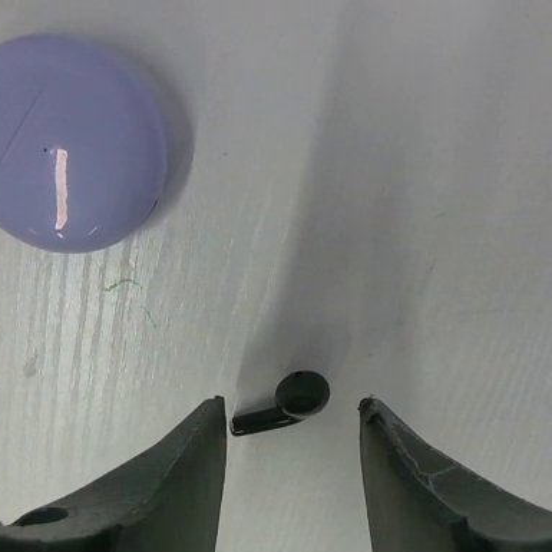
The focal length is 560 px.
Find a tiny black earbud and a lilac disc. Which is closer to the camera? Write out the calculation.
Tiny black earbud: at (301, 395), depth ≈ 15.9 cm
Lilac disc: at (56, 128), depth ≈ 12.5 cm
Compare the depths: 12.5 < 15.9
Closer: lilac disc
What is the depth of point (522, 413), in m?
0.17
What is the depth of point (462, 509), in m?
0.08
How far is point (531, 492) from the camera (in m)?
0.18
